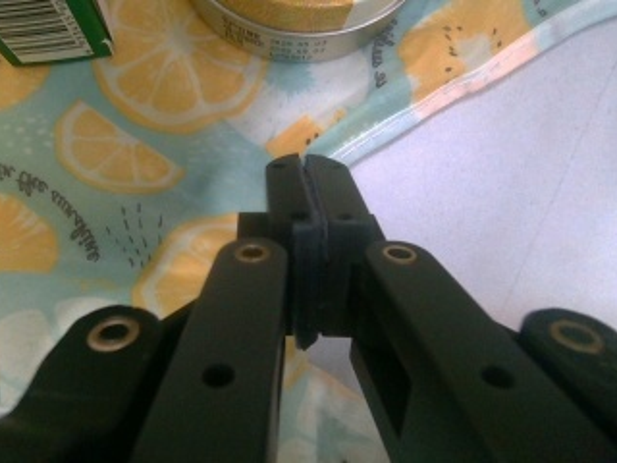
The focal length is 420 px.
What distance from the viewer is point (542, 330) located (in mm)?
67

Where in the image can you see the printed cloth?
[124, 155]

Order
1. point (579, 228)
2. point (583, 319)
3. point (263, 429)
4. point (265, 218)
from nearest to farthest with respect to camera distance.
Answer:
point (263, 429)
point (583, 319)
point (265, 218)
point (579, 228)

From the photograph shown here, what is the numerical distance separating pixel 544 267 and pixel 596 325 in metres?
0.079

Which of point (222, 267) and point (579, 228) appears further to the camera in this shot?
point (579, 228)

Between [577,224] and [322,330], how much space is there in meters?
0.101

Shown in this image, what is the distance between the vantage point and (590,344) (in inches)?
2.52

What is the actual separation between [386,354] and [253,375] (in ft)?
0.123

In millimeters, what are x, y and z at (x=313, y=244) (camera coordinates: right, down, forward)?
(1, 3, 87)

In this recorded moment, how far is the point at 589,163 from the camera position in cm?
14.8

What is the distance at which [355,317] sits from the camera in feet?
0.301

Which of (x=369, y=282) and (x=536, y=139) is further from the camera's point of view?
(x=536, y=139)

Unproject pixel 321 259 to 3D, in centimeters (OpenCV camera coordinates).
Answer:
(0.2, 0.6, 8.8)

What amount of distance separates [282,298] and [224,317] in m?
0.011

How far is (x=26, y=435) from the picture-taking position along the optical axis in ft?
0.137

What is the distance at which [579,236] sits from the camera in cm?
14.3

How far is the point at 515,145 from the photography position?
0.480 ft

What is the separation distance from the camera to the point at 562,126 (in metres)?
0.149
